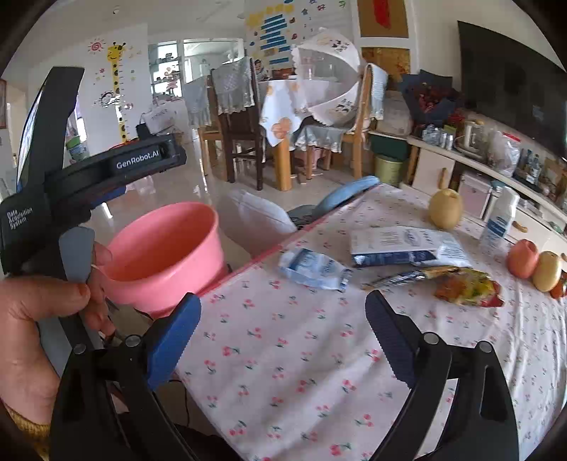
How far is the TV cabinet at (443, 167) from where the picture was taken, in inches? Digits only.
40.9
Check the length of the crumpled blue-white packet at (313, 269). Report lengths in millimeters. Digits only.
95
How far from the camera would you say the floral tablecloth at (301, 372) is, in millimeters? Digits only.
183
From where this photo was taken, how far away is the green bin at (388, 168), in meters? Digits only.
1.375
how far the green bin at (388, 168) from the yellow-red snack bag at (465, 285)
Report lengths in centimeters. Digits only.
138.1
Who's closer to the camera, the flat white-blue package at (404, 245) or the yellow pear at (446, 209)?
flat white-blue package
